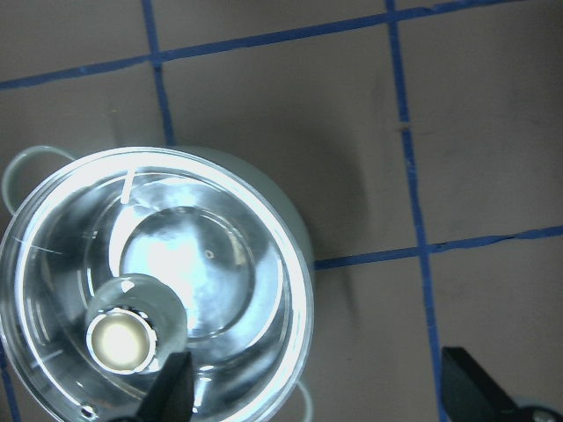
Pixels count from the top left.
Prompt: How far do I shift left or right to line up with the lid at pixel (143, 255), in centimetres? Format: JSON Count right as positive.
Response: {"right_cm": -14.9}

